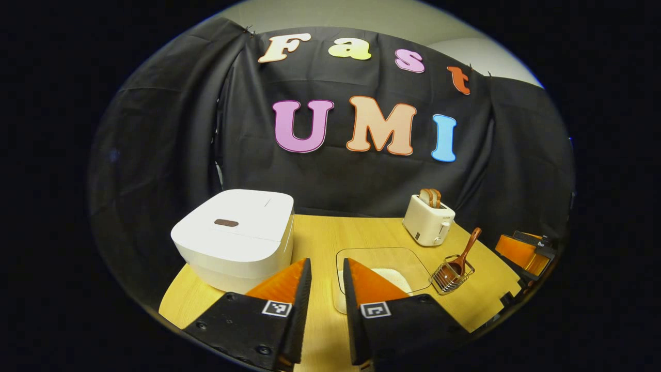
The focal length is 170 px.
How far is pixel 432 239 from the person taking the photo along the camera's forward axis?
0.472 meters

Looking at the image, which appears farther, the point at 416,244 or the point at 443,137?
the point at 443,137

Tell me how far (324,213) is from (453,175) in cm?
70.8

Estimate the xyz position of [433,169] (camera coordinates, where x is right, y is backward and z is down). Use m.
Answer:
(0.515, -0.714, -0.114)

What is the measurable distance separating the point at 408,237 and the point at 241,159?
0.841 m

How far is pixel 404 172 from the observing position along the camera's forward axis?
29.19 inches

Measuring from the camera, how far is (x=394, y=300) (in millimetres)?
66

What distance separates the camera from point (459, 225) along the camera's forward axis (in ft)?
2.278

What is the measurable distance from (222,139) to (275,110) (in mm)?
305

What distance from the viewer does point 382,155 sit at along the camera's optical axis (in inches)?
28.30

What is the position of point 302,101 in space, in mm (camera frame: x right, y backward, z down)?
(-134, -656, -463)

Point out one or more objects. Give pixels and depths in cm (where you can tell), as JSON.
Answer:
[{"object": "dark button", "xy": [226, 222], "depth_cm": 25.3}, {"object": "toaster", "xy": [427, 219], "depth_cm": 47.5}, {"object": "clear-lidded rice box", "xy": [384, 264]}, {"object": "wire holder", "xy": [454, 274]}, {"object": "table", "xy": [330, 234], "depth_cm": 58.4}]

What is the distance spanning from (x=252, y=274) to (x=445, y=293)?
0.420m

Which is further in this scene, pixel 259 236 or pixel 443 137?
pixel 443 137

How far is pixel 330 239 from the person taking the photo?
549 mm

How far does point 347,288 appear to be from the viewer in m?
0.090

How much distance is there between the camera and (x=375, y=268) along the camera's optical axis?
0.374 metres
